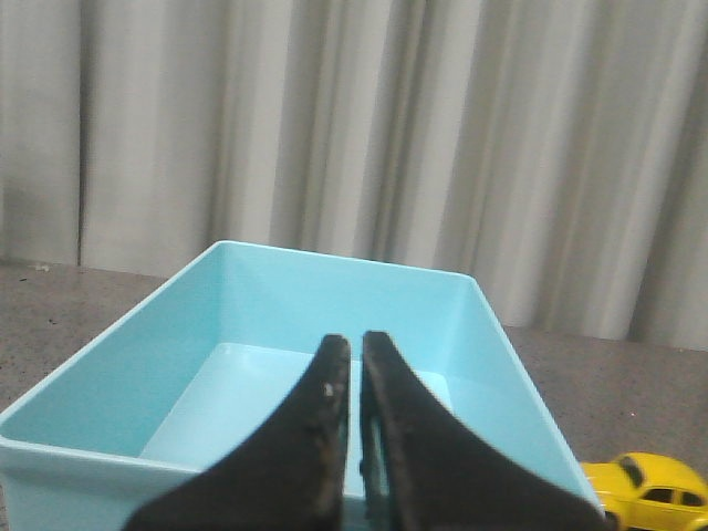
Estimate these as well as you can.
horizontal and vertical end effector correction for the yellow beetle @ x=647, y=491 (millimeters): 181 right, 187 down
fingertips to the yellow beetle @ x=647, y=491 along approach axis (millimeters): 161
